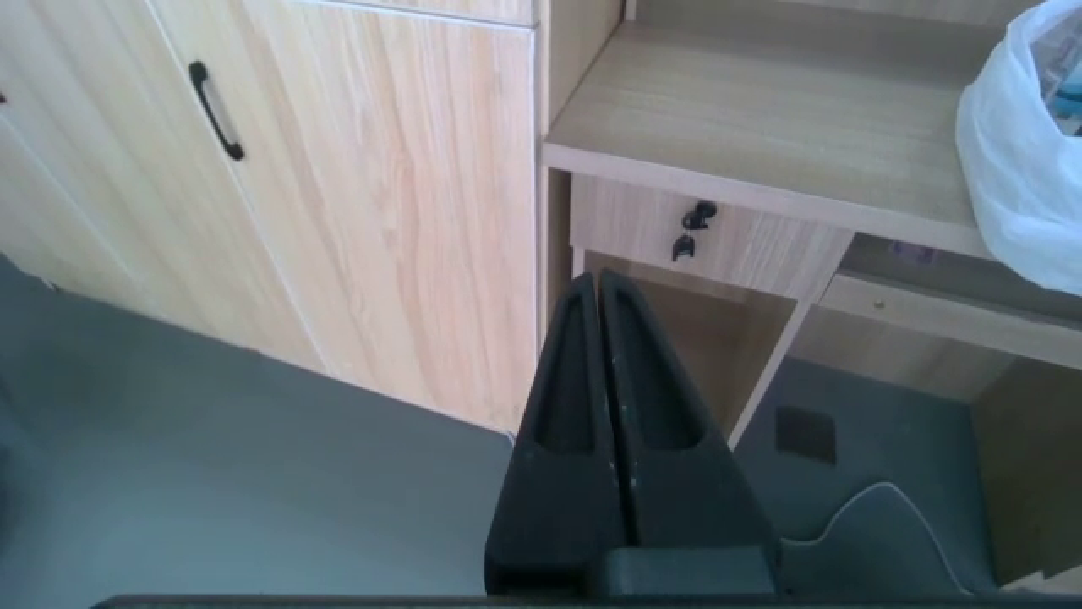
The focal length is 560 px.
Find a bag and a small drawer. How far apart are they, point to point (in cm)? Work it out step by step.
Bag: pixel (1020, 154), depth ≈ 44.1 cm
Small drawer: pixel (765, 252), depth ≈ 59.3 cm
Gap across the image ≈ 14.8 cm
Depth gap = 59.3 − 44.1 = 15.2 cm
Distance = √(gap across the image² + depth gap²) = √(14.8² + 15.2²) = 21.2 cm
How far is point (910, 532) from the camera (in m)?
1.006
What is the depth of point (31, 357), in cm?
113.6
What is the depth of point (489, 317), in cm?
79.2
